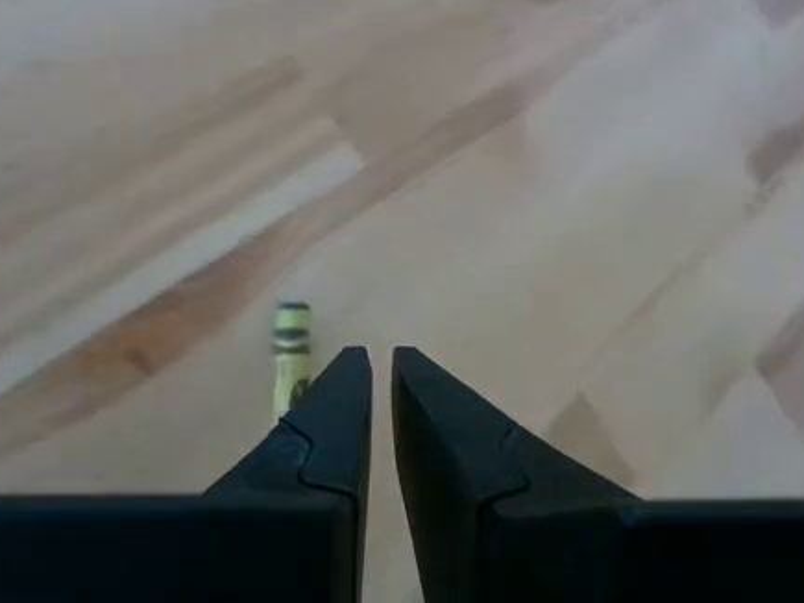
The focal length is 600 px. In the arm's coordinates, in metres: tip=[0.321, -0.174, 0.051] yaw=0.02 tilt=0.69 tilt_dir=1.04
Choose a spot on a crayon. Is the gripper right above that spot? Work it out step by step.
Crayon: at (287, 348)
Spot straight below the gripper: (291, 390)
Gap right in the image ≈ -0.002 m
Gap up in the image ≈ 0.011 m
Image right, in the arm's axes = (cos(yaw), sin(yaw)) = (cos(0.02), sin(0.02)) = (1.000, 0.020)
Image up, in the arm's axes = (-sin(yaw), cos(yaw)) = (-0.020, 1.000)
Move = gap right × image right + gap up × image up = -0.002 × (1.000, 0.020) + 0.011 × (-0.020, 1.000) = (-0.002, 0.011) m
New position = tip + move = (0.321, -0.174) + (-0.002, 0.011) = (0.319, -0.163) m
Distance to move = √((-0.002)² + 0.011²) = 0.011 m
Lined up (within 0.02 m)? 0.011 < 0.02, so yes
